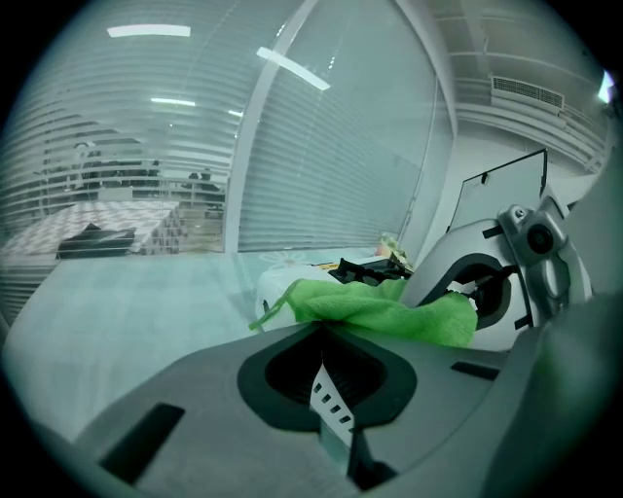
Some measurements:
> The spot at (x=402, y=161) is how far from the camera?
686 millimeters
> Any cloth in view?
yes
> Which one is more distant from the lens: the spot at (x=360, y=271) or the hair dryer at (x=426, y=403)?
not in this picture
> Depth of the spot at (x=371, y=178) from the viewer?
595 millimeters
